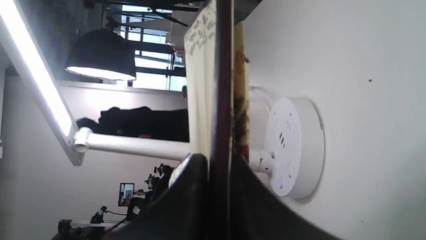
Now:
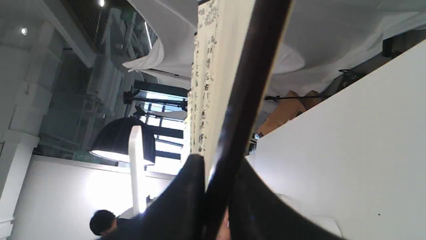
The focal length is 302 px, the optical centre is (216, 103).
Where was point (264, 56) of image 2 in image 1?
moved
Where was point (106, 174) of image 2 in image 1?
[89, 92]
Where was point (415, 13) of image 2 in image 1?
out of view
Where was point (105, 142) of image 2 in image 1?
[80, 57]
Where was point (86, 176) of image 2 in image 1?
[67, 94]
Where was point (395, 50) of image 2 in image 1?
out of view
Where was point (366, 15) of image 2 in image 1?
out of view
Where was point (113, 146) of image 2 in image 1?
[90, 62]
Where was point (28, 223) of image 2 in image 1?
[16, 143]
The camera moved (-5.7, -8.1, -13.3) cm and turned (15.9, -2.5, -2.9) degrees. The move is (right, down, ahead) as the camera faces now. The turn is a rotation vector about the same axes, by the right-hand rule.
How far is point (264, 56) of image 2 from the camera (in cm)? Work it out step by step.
Same point in image 1: it moved, so can't triangulate
Depth ≈ 7.6 cm
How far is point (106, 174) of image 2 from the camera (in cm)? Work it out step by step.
Same point in image 1: (89, 92)
Lens distortion: small
With the camera's turn undone = (89, 92) rotated by (-15.9, 2.5, 2.9) degrees = (100, 170)
Parallax in x = 100 - 106 = -6 px, too small to triangulate
Depth ≈ 458.2 cm
